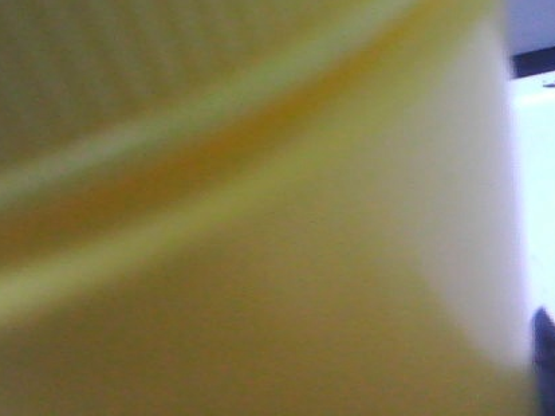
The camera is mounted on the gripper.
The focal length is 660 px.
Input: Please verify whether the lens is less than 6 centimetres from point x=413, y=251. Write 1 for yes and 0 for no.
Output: 0
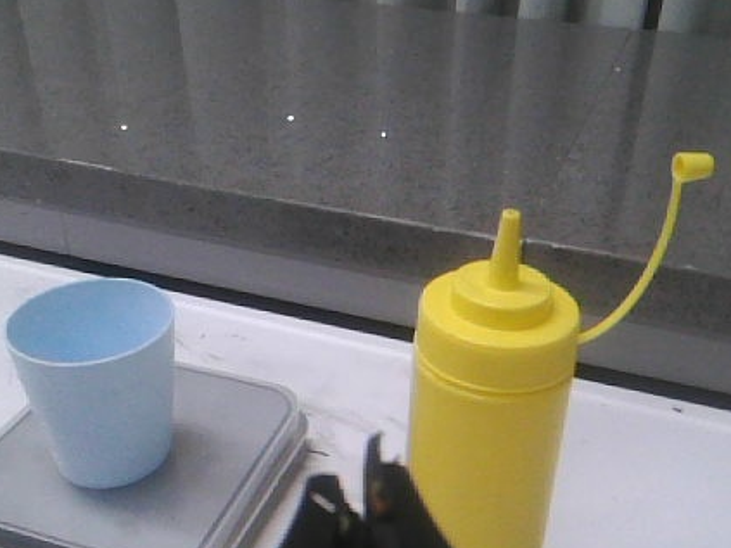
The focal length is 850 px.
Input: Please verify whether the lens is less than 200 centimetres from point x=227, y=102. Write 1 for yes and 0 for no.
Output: 1
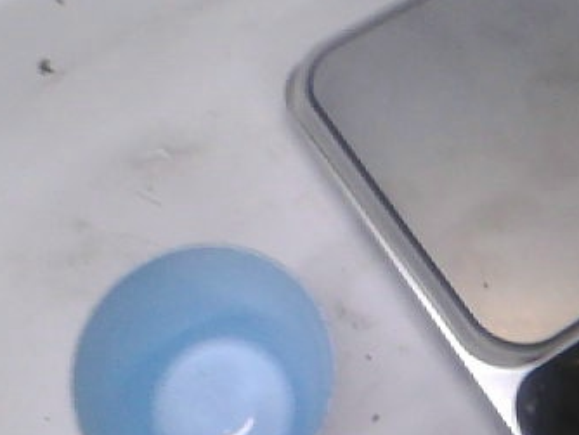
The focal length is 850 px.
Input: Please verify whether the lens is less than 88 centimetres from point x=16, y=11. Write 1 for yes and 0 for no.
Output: 1
